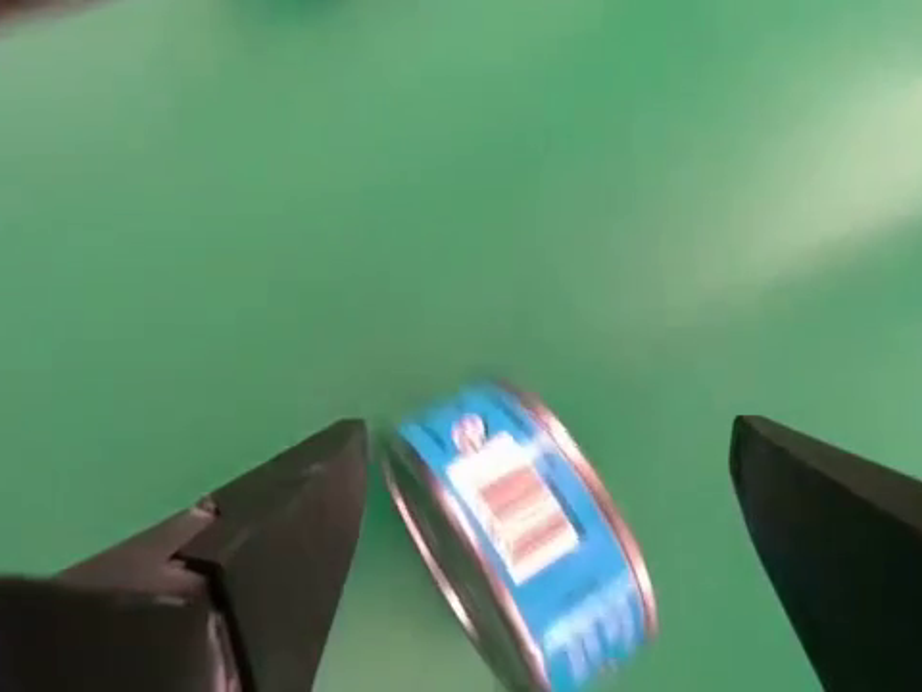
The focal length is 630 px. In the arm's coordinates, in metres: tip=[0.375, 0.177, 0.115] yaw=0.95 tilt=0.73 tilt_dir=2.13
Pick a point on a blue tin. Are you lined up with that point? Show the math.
Blue tin: pixel (521, 529)
Going straight down, the gripper lands at: (482, 468)
Error right in the image ≈ 0.008 m
Error up in the image ≈ -0.013 m
Image right, in the arm's axes = (cos(yaw), sin(yaw)) = (cos(0.95), sin(0.95)) = (0.582, 0.813)
Image up, in the arm's axes = (-sin(yaw), cos(yaw)) = (-0.813, 0.582)
Move = error right × image right + error up × image up = 0.008 × (0.582, 0.813) + (-0.013) × (-0.813, 0.582) = (0.015, -0.001) m
Target = tip + move = (0.375, 0.177) + (0.015, -0.001) = (0.390, 0.176) m
Length of the move = √(0.015² + (-0.001)²) = 0.015 m
Lined up (within 0.02 m)? 0.015 < 0.02, so yes
